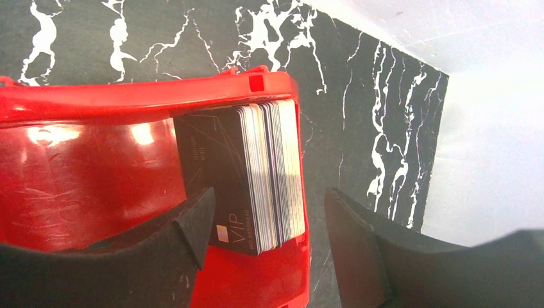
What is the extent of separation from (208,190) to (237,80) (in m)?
0.054

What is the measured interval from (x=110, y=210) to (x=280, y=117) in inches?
4.41

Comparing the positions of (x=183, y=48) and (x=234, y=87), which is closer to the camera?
(x=234, y=87)

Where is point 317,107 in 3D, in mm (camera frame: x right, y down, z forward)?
(38, -42, 236)

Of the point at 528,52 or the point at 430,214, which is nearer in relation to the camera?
the point at 528,52

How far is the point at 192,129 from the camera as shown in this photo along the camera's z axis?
0.158 meters

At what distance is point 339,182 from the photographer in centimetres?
26.1

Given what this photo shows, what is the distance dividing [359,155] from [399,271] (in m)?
0.218

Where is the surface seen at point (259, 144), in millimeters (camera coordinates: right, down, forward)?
(-6, -6, 131)

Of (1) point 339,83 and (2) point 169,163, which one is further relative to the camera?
(1) point 339,83

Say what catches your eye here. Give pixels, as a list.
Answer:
- bin (97, 103)

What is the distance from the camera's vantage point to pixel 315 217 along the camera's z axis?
250mm

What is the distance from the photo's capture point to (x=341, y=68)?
245mm

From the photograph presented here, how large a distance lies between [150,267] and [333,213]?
0.261ft

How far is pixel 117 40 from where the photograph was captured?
15.6cm

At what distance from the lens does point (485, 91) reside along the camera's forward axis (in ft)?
1.079

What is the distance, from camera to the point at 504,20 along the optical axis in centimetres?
21.3

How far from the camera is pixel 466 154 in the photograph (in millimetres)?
339
